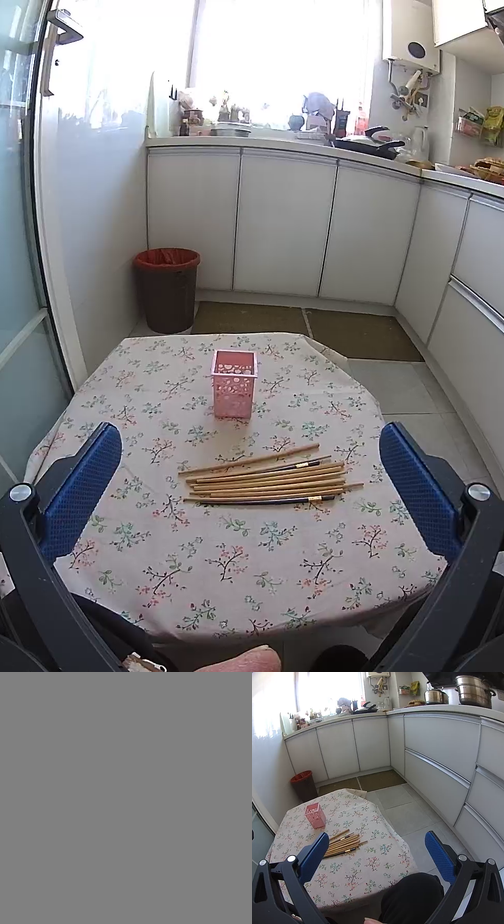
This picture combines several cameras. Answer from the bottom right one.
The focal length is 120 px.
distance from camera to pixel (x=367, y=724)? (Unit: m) 1.137 m
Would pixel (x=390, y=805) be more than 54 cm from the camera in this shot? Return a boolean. true
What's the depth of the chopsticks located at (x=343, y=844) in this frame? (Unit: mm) 439 mm
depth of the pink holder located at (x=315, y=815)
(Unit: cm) 48.2 cm
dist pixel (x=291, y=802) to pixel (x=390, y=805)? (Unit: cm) 98.8 cm
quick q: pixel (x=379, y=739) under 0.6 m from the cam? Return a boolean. false
